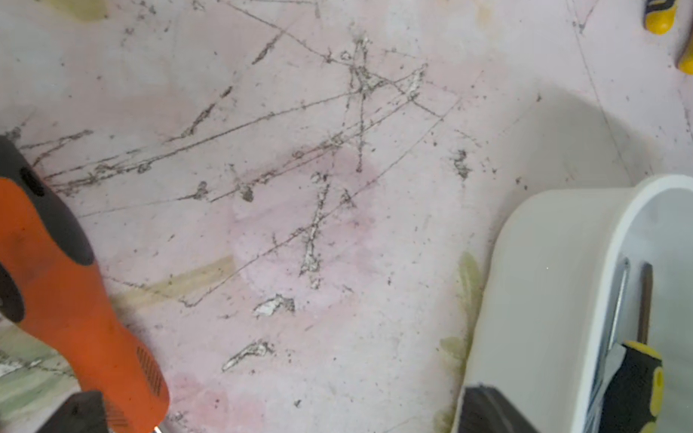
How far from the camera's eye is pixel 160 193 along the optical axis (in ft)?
0.589

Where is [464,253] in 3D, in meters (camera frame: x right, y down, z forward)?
(0.055, 0.015, 0.260)

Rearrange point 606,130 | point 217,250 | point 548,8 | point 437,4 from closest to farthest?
point 217,250
point 437,4
point 548,8
point 606,130

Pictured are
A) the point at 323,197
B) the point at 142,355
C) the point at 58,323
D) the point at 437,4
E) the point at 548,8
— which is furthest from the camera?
the point at 548,8

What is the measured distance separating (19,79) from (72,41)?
2.1 centimetres

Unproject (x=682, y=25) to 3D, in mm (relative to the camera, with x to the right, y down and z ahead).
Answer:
(215, -118, 343)

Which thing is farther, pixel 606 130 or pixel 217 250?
pixel 606 130

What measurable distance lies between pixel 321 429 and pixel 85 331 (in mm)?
112

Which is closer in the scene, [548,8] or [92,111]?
[92,111]

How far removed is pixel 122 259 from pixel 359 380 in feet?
0.373

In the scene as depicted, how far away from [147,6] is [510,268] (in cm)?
18.8

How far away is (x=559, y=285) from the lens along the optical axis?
219 millimetres

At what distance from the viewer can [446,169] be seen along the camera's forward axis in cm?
24.9

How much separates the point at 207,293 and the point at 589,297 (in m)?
0.140

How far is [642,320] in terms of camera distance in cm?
32.6

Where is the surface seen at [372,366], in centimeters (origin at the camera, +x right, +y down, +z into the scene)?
(1.0, 5.9, 23.7)

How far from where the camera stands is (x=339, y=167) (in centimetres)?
21.8

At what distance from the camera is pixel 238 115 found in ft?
0.629

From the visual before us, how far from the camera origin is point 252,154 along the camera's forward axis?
0.196 m

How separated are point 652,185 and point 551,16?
111mm

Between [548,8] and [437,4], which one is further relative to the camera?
[548,8]

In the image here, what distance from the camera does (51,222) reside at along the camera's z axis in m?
0.140

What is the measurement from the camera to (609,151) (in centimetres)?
31.3
